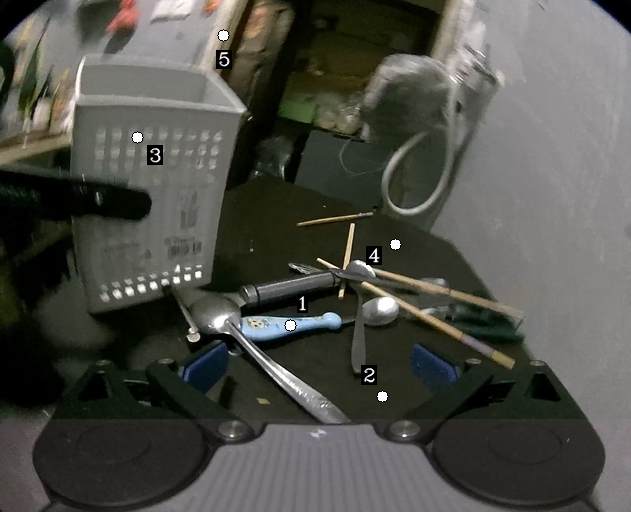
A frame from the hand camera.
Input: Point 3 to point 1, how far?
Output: About 16.5 cm.
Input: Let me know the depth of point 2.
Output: About 19.0 cm.
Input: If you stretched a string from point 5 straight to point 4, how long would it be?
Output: About 91.0 cm.
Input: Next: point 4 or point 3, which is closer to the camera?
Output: Point 3.
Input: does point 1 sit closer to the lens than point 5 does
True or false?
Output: True.
